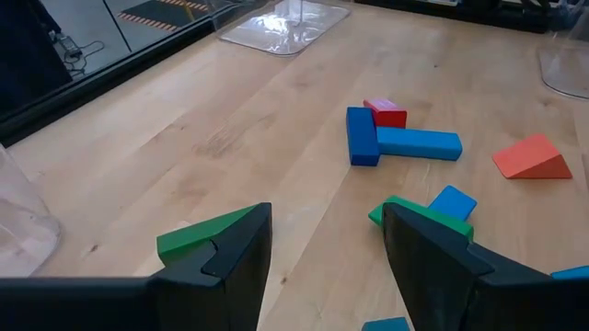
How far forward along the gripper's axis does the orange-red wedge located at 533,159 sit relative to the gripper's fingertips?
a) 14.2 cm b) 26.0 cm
a)

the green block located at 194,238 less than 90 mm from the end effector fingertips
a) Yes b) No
b)

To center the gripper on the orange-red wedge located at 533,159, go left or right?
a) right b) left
a)

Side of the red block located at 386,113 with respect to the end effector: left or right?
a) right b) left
a)

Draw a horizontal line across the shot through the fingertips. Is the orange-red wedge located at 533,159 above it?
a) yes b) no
a)

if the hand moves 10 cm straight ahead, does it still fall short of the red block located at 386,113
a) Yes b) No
a)

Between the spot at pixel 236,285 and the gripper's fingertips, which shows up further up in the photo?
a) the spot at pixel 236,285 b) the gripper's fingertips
b)

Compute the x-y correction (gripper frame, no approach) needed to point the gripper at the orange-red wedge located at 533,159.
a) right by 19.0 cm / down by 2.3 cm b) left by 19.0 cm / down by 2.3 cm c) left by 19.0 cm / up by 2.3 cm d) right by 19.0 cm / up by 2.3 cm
a)

